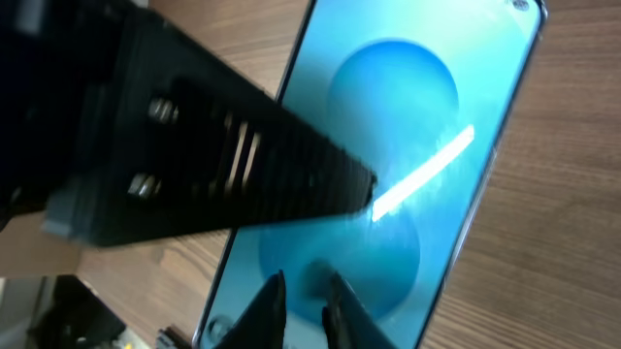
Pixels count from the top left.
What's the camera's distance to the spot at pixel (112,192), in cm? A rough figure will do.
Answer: 8 cm
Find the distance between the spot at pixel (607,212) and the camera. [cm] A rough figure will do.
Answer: 25 cm
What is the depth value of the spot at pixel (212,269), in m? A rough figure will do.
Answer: 0.49 m
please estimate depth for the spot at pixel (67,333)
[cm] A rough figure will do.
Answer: 201 cm
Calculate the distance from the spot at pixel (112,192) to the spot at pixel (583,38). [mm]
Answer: 371 mm
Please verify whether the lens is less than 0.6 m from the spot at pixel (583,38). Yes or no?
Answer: Yes
